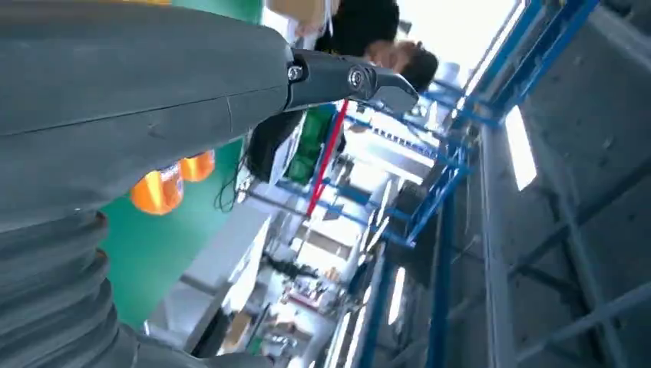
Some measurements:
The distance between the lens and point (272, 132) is 38.6 inches.
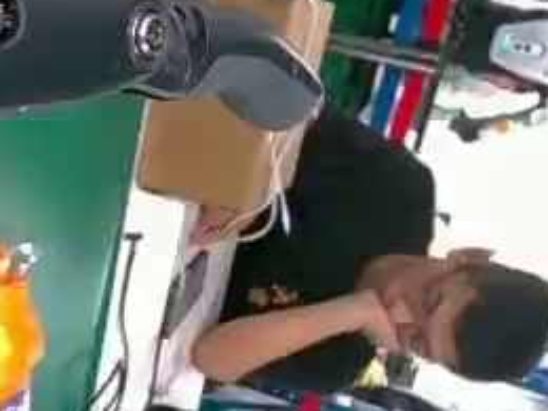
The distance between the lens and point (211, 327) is 52.7 inches.
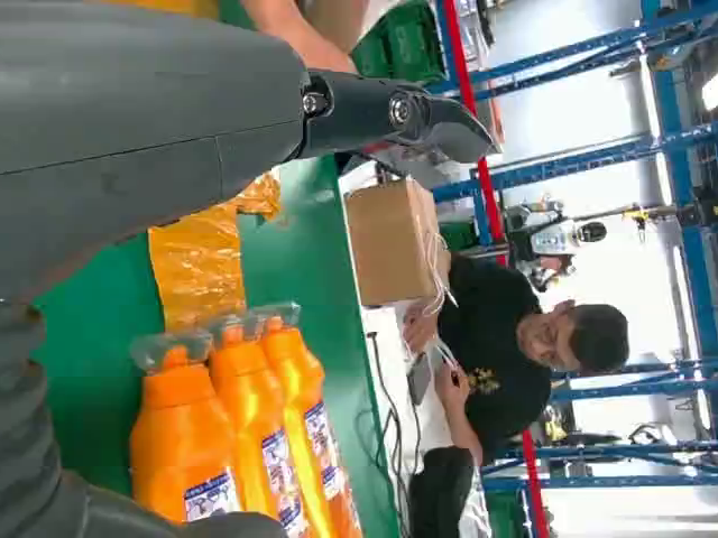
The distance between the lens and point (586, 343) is 40.7 inches.
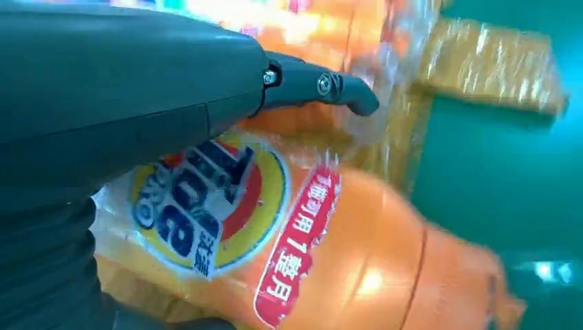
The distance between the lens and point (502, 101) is 9.0 inches.
